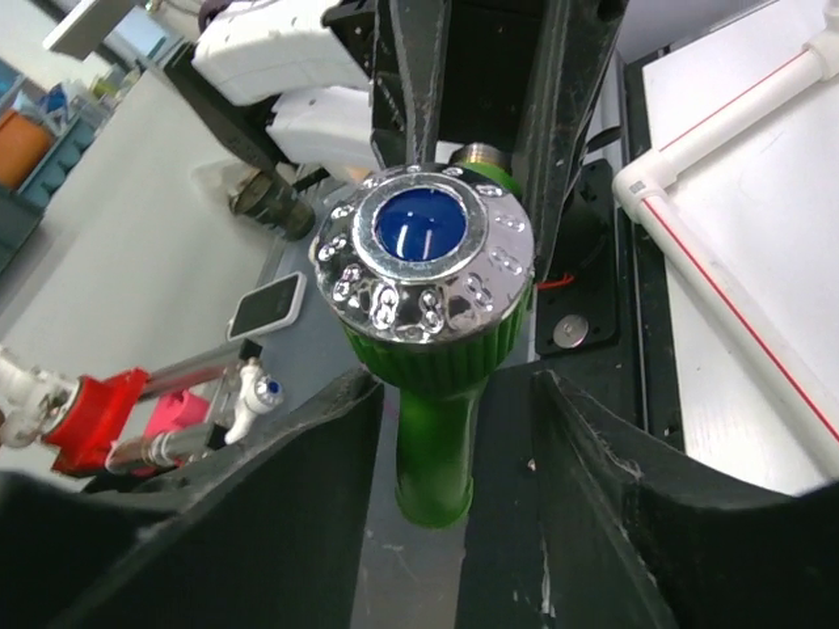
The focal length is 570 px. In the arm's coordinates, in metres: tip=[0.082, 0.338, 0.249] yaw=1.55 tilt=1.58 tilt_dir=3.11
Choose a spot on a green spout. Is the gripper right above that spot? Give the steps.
Green spout: pixel (435, 452)
Going straight down, the gripper lands at: (728, 588)
Error right in the picture ~ 0.006 m, ignoring height (the point only appears left of the landing spot because of the viewpoint)
Error up in the picture ~ -0.028 m, ignoring height (the point only appears above the landing spot because of the viewpoint)
Picture right, in the arm's axes = (cos(yaw), sin(yaw)) = (cos(1.55), sin(1.55)) = (0.021, 1.000)
Picture up, in the arm's axes = (-sin(yaw), cos(yaw)) = (-1.000, 0.021)
Move = error right * picture right + error up * picture up = 0.006 * (0.021, 1.000) + (-0.028) * (-1.000, 0.021) = (0.028, 0.005) m
New position = tip + move = (0.082, 0.338) + (0.028, 0.005) = (0.110, 0.343) m
Distance to move = sqrt(0.028**2 + 0.005**2) = 0.028 m
Lined up (within 0.02 m)? 0.028 >= 0.02, so no
